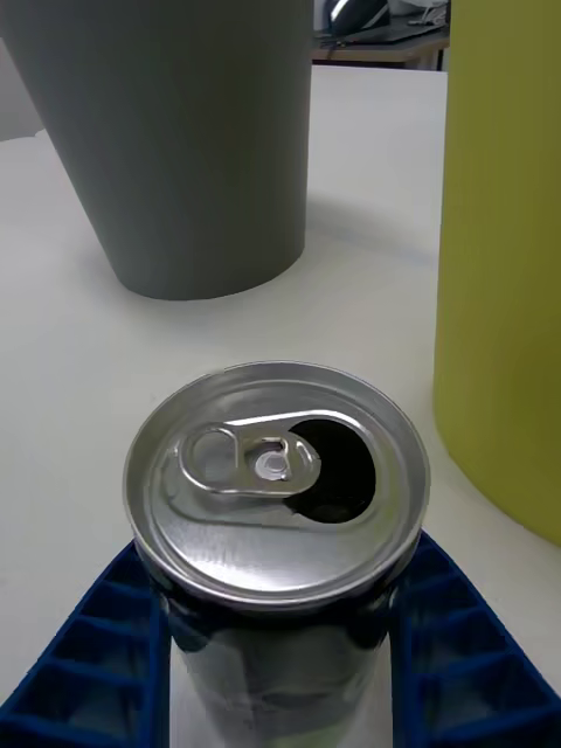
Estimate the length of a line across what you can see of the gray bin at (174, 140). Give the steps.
Real size: about 15.9 cm
Edge pixels: (56, 150), (307, 150)
Size in pixels = 307 - 56 = 251 px
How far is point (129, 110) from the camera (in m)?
0.237
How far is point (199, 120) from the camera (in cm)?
24.4
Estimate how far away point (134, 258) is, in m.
0.311
